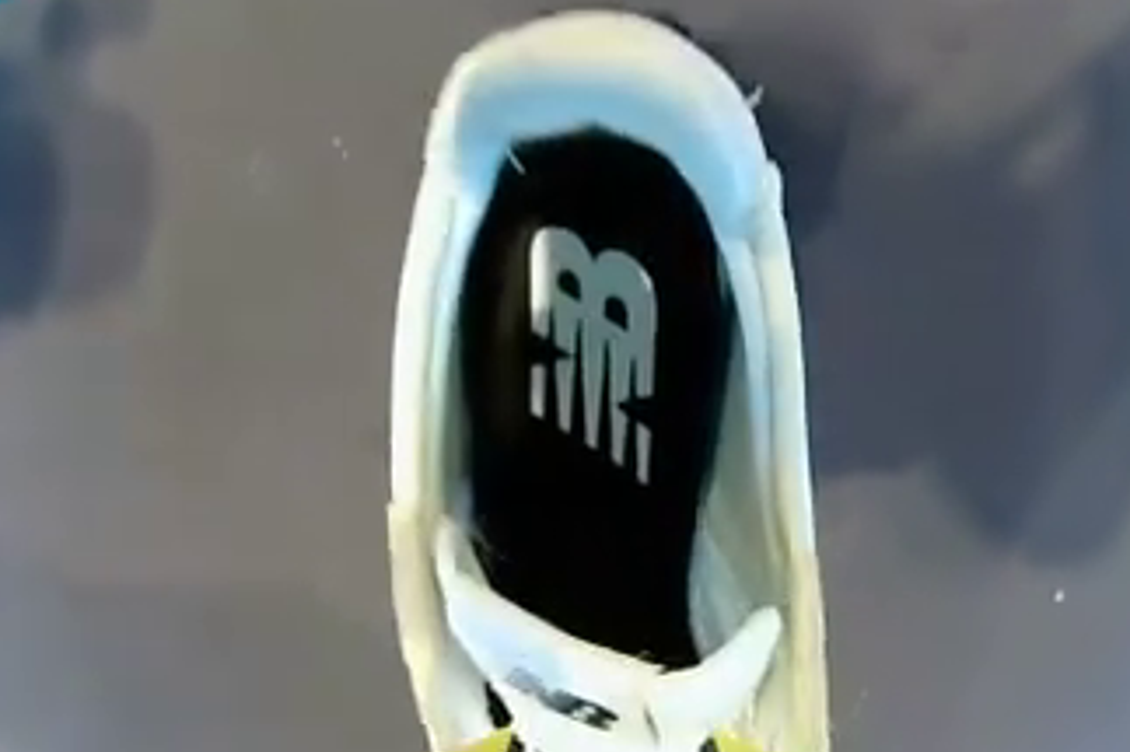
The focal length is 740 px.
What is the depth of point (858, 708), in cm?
24.4
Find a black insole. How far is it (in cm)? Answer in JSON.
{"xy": [592, 400], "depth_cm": 17.2}
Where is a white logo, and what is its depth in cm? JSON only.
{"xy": [592, 306], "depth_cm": 16.4}
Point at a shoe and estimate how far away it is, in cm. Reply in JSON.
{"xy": [603, 515], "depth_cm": 17.9}
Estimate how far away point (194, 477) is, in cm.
21.9
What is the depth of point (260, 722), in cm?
24.5
